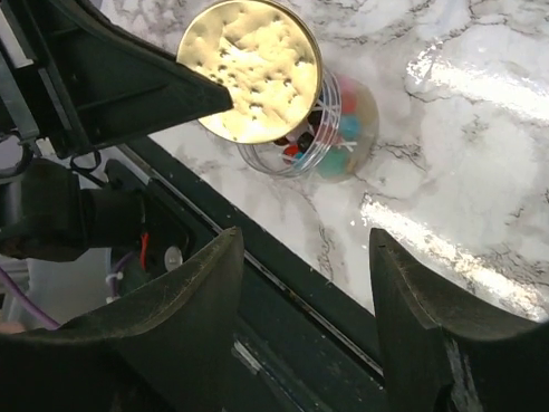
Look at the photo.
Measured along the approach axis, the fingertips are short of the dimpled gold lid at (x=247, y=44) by 0.134 m.
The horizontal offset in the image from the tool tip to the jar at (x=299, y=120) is 0.007 m left.
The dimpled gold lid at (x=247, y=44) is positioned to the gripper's left.
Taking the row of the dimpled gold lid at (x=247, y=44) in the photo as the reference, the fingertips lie below it.
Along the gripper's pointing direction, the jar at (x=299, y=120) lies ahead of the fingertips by 0.108 m.
